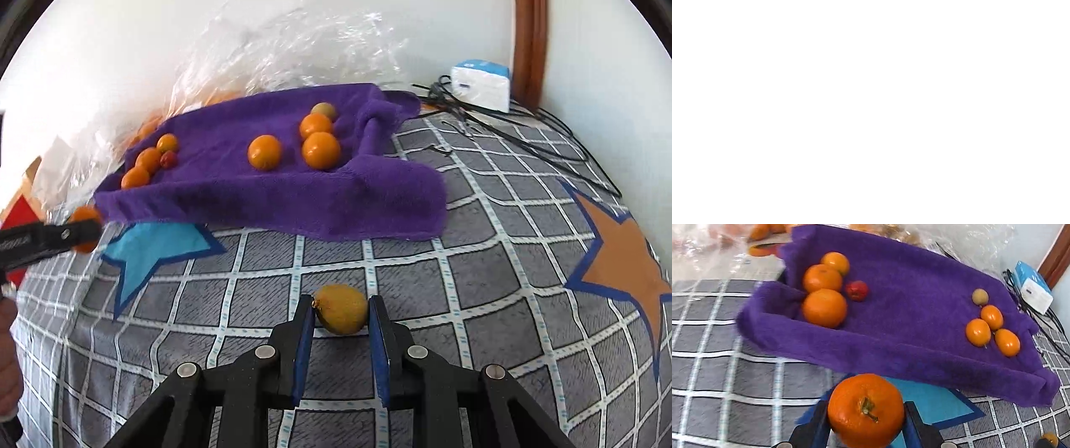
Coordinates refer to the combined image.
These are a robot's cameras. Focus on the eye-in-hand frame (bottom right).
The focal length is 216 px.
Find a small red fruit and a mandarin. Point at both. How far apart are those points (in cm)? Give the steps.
Small red fruit: at (857, 290), depth ≈ 22.1 cm
Mandarin: at (865, 412), depth ≈ 9.4 cm
Difference across the image ≈ 9.2 cm
Depth difference = 22.1 − 9.4 = 12.7 cm
Distance = √(difference across the image² + depth difference²) = √(9.2² + 12.7²) = 15.7 cm
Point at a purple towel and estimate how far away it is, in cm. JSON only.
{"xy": [904, 326], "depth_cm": 22.6}
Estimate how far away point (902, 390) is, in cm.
18.6
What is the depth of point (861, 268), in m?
0.275
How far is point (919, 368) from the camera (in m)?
0.177
